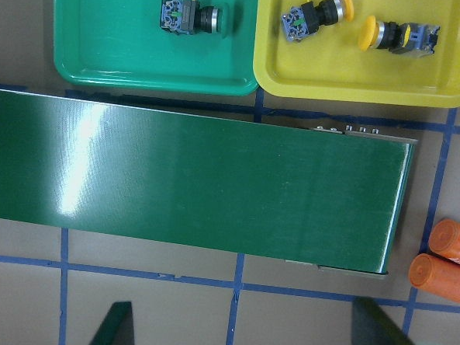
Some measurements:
Prompt: What is the depth gap between the gripper fingertips and the green button at <193, 17>, along the approach direction only, in meters?
Response: The green button at <193, 17> is 0.27 meters ahead.

Prompt: How much should the hand move in the plane normal to the approach direction to point right at the green button at <193, 17>, in meters?
Response: Shift 0.04 meters left and 0.22 meters up.

